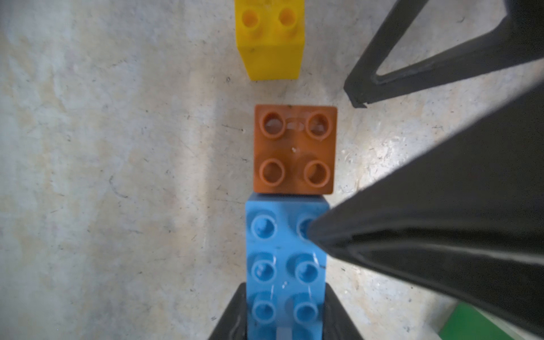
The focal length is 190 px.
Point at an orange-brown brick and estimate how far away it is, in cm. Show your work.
Pixel: (295, 131)
Endpoints: (254, 148), (334, 151)
Size in pixels = √((334 − 254)² + (151 − 148)²) = 80 px
Real size ≈ 2.7 cm
Depth = focal length × real size ÷ size in pixels = 190 × 2.7 ÷ 80 = 6.4 cm
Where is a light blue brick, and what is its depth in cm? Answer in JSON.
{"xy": [286, 260], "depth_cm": 6.6}
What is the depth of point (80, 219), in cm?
12.7
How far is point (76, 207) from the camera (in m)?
0.126
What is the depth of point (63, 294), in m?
0.133
